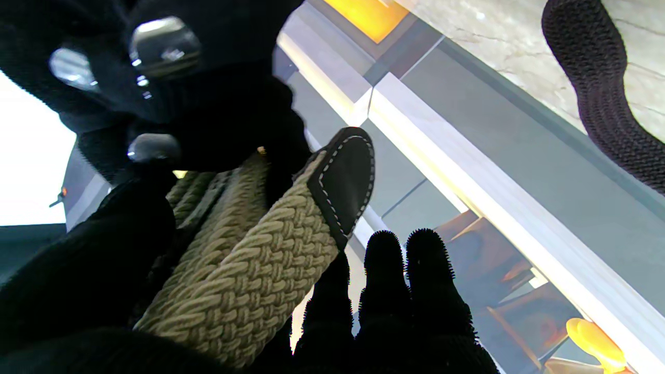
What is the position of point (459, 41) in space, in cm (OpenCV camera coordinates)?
(18.0, -20.9, 38.0)

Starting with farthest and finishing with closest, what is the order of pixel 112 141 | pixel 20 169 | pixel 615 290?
pixel 20 169 > pixel 615 290 > pixel 112 141

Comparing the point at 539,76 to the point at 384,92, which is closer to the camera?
the point at 539,76

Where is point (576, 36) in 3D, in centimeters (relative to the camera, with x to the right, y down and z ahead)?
(14.3, -9.1, 15.9)

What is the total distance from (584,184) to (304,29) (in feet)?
1.615

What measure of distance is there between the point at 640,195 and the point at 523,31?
0.717ft

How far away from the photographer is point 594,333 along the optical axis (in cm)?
28.8

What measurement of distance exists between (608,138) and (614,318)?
195 millimetres

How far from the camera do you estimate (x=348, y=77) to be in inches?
18.52

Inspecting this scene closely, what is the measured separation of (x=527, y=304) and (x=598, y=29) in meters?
0.278

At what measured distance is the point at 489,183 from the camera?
0.354 meters

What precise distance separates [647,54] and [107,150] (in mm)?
291

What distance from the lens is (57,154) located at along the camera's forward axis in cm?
104.2

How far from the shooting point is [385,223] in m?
0.406

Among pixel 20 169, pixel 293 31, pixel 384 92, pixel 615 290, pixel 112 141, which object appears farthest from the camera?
pixel 20 169

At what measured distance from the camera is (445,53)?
0.406 m

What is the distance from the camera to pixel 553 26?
15.3 centimetres

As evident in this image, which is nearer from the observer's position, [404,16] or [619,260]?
[619,260]

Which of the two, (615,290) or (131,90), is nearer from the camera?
(131,90)

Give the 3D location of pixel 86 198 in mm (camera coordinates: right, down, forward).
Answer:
(-809, 6, 955)

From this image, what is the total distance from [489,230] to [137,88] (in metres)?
0.376

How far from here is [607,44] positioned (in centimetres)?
16.3

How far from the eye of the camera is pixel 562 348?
297mm
